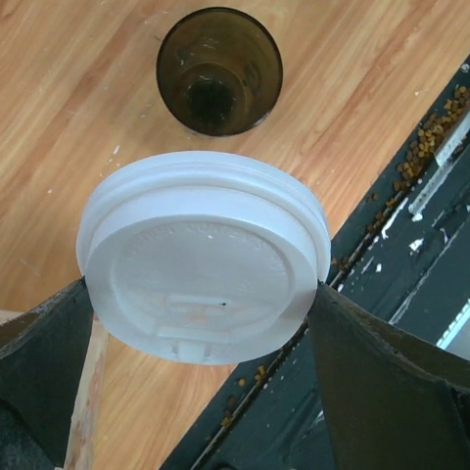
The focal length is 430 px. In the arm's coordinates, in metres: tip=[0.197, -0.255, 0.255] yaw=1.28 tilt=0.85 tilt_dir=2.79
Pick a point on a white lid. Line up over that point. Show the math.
White lid: pixel (205, 240)
Spot straight below the gripper: (201, 288)
Gap right in the picture: about 0.000 m
Gap up in the picture: about 0.019 m
Picture right, in the arm's axes = (cos(yaw), sin(yaw)) = (cos(1.28), sin(1.28)) = (0.287, 0.958)
Picture up, in the arm's axes = (-sin(yaw), cos(yaw)) = (-0.958, 0.287)
Move = gap right * picture right + gap up * picture up = 0.000 * (0.287, 0.958) + 0.019 * (-0.958, 0.287) = (-0.018, 0.005) m
Goal = tip + move = (0.197, -0.255) + (-0.018, 0.005) = (0.179, -0.250) m
Length of the move = sqrt((-0.018)^2 + 0.005^2) = 0.019 m
Lined up before moving (within 0.02 m)? 0.019 < 0.02, so yes
